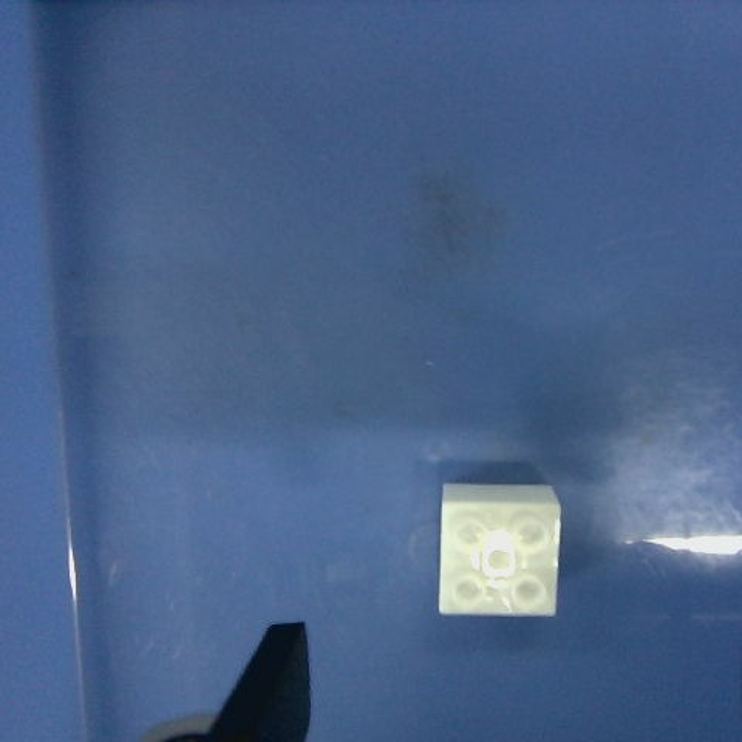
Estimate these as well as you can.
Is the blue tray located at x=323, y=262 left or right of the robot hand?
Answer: left
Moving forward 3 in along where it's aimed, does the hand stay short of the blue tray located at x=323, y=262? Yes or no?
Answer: no
